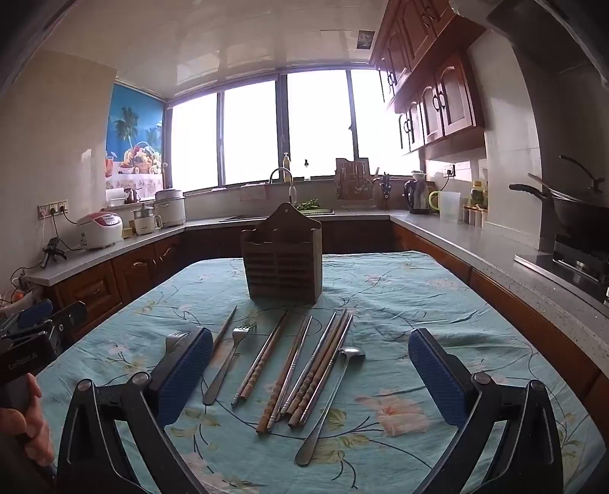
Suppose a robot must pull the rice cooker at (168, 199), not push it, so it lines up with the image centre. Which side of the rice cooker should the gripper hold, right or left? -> Right.
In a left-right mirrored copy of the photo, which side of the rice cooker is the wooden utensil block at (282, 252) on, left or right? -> Left.
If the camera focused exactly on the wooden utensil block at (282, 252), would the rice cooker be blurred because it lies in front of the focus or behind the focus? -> Behind the focus.
